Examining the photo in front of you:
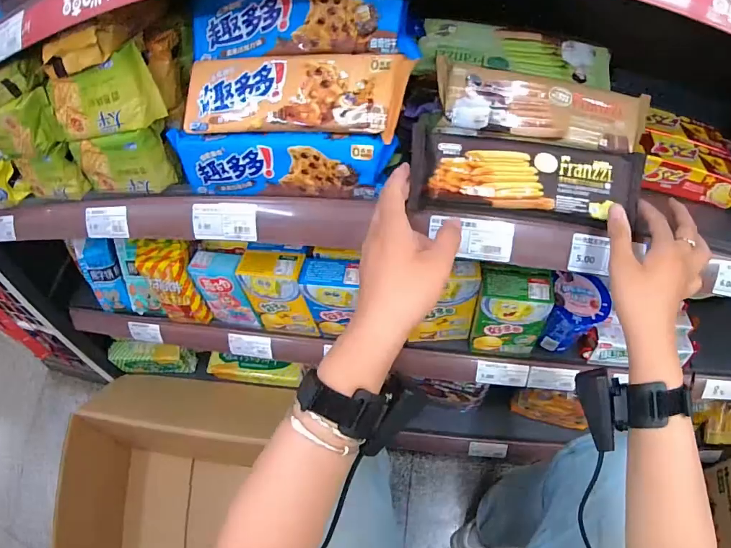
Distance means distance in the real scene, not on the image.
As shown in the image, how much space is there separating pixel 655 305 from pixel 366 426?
0.23 metres

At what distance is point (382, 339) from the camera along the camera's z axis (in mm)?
299

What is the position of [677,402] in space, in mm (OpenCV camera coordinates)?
(230, 93, 263)

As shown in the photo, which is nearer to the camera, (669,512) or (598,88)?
(669,512)

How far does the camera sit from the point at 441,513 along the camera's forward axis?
2.764 ft

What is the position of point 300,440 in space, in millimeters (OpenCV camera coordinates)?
(-48, 111, 288)

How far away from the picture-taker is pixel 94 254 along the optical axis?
655 millimetres

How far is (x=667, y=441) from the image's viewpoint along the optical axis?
25.9 centimetres

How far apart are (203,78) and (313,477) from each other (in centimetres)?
35.7

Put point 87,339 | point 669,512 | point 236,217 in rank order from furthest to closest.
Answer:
point 87,339 → point 236,217 → point 669,512

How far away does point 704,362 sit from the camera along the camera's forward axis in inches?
22.69

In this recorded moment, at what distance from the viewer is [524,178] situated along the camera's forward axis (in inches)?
14.07

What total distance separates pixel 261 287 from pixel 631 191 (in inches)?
17.67

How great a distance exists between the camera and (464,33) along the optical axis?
1.282ft

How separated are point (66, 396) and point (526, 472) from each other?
115.5 centimetres

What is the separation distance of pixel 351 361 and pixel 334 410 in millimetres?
35

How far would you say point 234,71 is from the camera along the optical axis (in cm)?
37.1

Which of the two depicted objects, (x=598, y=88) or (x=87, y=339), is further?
(x=87, y=339)

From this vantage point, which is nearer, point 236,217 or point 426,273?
point 426,273

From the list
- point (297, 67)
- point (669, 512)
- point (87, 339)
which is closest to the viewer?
point (669, 512)

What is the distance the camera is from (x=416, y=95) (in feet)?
1.43

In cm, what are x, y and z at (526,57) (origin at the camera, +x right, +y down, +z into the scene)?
(14.3, -21.8, 38.0)

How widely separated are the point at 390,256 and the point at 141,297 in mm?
567
